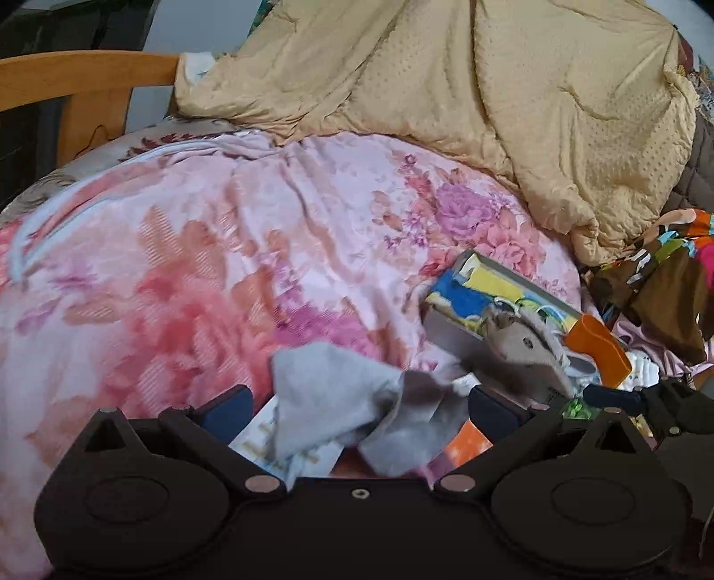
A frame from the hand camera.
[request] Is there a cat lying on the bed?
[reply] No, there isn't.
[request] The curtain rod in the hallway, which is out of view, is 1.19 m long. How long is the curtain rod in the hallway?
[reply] The curtain rod in the hallway is 1.19 m long.
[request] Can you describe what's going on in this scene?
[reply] A black gripper is in front of a bed covered with pink floral fabric, with a yellowish blanket draped towards the back. A grey cloth lies near the jaws, and an open box filled with colourful items sits to the right. More colourful fabric is piled at the right edge, and part of a wooden bed frame shows at the upper left.
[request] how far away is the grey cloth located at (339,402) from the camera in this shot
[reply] Roughly 18.3 centimeters from the viewpoint.
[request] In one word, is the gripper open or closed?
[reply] Open
